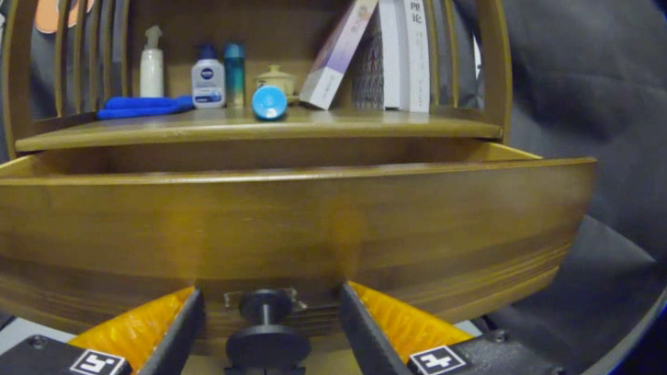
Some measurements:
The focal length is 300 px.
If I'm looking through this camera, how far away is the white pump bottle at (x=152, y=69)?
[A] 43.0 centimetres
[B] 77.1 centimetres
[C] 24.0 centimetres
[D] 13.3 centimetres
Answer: [A] 43.0 centimetres
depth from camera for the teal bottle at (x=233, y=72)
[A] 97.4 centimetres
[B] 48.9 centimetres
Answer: [B] 48.9 centimetres
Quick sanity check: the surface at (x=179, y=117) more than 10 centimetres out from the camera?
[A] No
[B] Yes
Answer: [B] Yes
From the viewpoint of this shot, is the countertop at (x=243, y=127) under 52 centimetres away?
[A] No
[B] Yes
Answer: [B] Yes
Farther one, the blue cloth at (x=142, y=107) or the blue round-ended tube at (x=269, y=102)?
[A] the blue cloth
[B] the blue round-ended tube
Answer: [A] the blue cloth
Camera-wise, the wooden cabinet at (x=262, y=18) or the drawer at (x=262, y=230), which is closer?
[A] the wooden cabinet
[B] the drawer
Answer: [B] the drawer
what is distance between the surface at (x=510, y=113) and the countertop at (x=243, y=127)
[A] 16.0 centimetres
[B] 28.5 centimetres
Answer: [B] 28.5 centimetres
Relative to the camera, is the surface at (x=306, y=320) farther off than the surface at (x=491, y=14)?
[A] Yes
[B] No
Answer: [B] No
